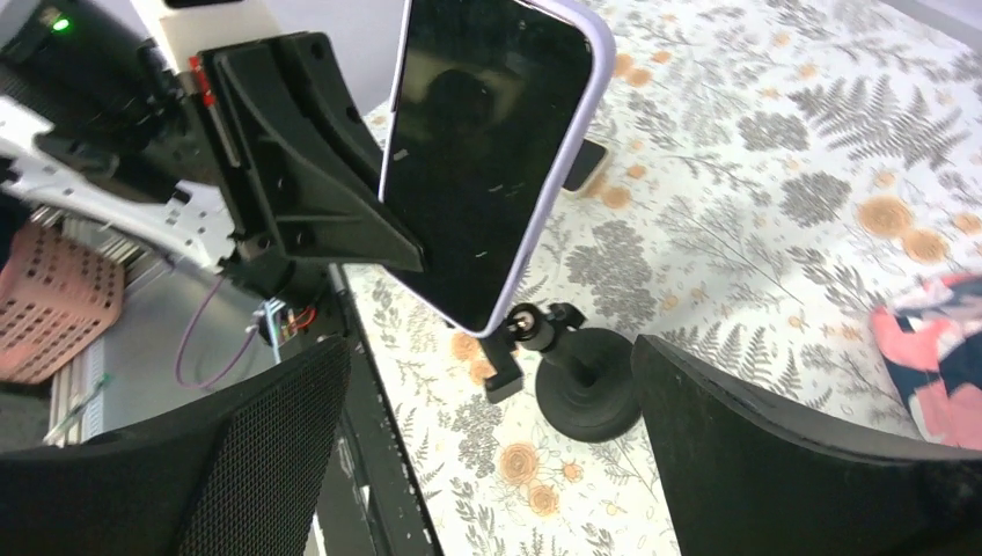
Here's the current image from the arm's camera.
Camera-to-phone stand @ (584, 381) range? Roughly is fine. 47 cm
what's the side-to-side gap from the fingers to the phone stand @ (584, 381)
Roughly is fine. Right 8 cm
